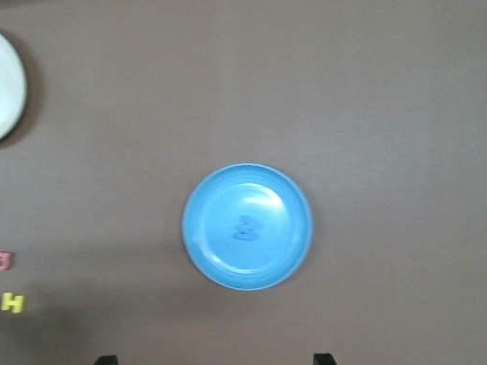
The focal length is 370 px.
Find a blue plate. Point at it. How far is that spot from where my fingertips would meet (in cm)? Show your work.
Where the fingertips would meet: at (216, 362), depth ≈ 16.4 cm
Blue plate: at (248, 220), depth ≈ 58.4 cm
Forward = object depth − fingertip depth = 58.4 − 16.4 = 42.0 cm
Right of the fingertips ≈ 2.3 cm
Down from the fingertips ≈ -7.4 cm
Distance = √(forward² + right² + down²) = √(42.0² + 2.3² + (-7.4)²) = 42.7 cm
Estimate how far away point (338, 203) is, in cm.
58.1
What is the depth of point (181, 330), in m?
0.614
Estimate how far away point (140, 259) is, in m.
0.608
